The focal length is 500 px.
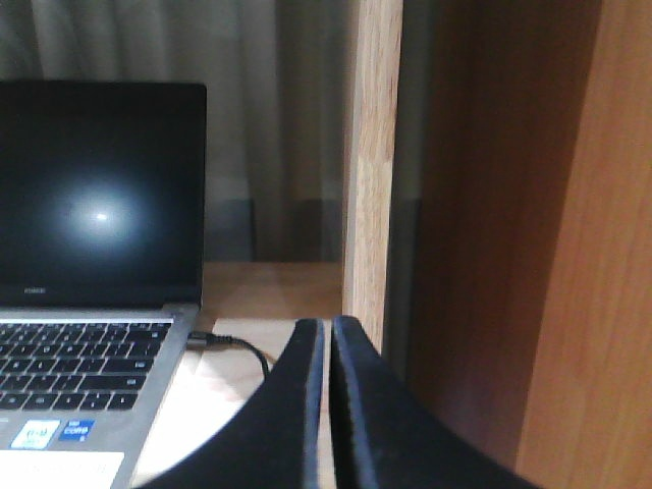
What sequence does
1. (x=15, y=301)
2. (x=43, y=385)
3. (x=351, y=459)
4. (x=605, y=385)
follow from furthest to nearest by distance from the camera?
(x=15, y=301), (x=43, y=385), (x=605, y=385), (x=351, y=459)

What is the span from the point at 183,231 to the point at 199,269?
0.040 m

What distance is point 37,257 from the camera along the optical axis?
19.11 inches

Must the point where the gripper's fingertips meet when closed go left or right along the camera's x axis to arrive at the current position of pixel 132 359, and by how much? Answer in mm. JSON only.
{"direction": "left", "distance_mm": 151}

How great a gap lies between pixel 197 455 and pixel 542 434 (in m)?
0.395

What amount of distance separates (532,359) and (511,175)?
0.510 feet

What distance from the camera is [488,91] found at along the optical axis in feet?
1.627

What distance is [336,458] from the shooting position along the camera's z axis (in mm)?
103

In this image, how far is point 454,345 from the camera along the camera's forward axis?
0.603m

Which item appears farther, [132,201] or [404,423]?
[132,201]

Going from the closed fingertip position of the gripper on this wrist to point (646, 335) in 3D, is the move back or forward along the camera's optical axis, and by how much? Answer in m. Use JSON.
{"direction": "forward", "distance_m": 0.169}

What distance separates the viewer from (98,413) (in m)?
0.344

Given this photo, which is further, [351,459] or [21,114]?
[21,114]

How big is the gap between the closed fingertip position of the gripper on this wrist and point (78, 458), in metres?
0.267

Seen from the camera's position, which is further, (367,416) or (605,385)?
(605,385)

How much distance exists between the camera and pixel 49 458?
310 millimetres

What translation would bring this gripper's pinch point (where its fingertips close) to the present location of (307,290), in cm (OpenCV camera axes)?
(-1.9, 3.4, 39.3)

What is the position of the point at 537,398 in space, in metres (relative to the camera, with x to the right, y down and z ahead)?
(0.164, 0.133, 0.395)

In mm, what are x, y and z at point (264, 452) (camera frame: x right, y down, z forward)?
(-8, 29, 65)

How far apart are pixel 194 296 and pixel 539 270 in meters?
0.307

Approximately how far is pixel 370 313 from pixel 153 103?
1.079 feet

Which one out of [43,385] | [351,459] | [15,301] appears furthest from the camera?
[15,301]

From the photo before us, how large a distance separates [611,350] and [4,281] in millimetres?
513

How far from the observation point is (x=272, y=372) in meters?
0.090

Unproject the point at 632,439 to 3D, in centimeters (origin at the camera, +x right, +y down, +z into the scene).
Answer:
(18.9, 13.1, 31.3)

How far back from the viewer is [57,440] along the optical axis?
32.3cm

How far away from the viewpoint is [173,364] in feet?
1.281
